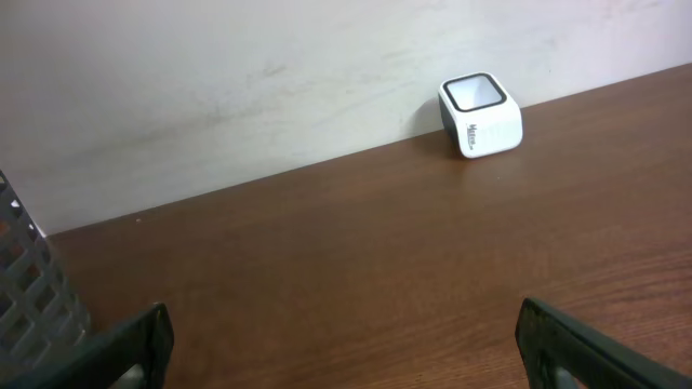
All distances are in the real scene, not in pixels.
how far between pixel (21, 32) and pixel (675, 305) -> 832 mm.
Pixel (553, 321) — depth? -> 80 mm.
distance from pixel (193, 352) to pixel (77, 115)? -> 481 mm.
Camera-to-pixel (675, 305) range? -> 254 mm.
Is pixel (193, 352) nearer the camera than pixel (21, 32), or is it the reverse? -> Pixel (193, 352).
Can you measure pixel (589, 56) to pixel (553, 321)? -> 683 mm.
